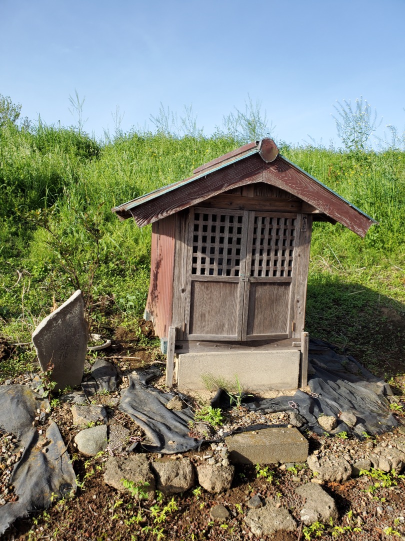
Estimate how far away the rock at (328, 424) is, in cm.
269.2
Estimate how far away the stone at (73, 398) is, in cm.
284.0
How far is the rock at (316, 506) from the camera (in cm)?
190.9
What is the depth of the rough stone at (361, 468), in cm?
239.3
